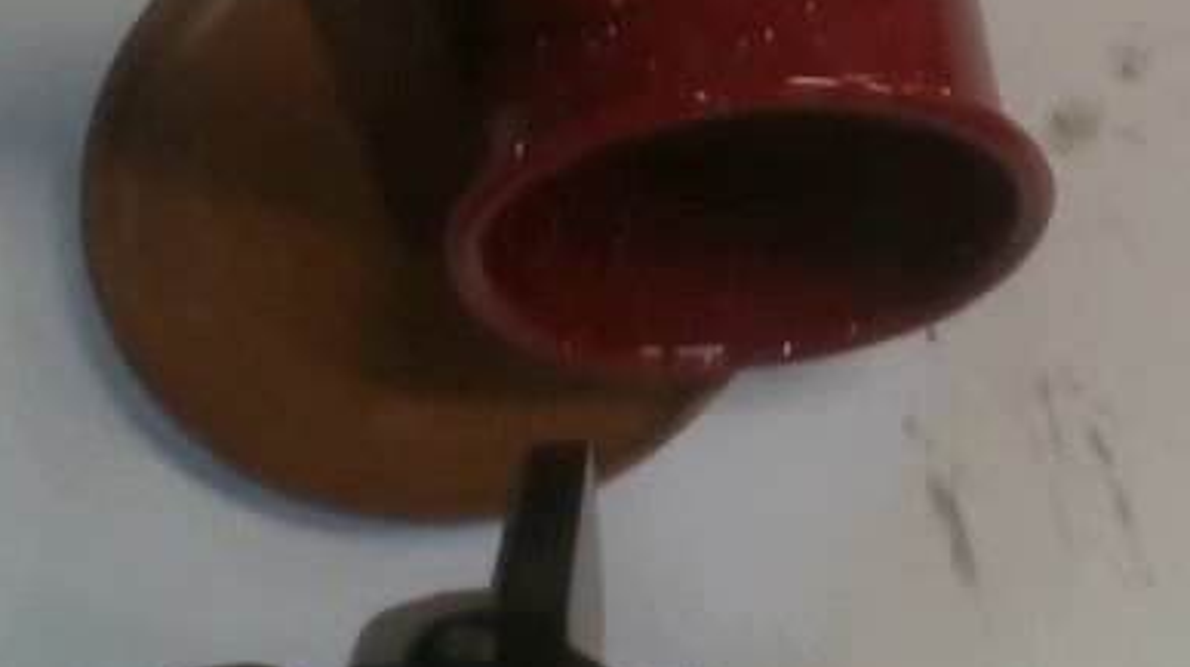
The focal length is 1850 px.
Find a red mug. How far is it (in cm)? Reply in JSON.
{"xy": [754, 161], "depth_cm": 36.4}
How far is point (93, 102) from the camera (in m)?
0.40
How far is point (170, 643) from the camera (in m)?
0.36
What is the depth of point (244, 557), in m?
0.36
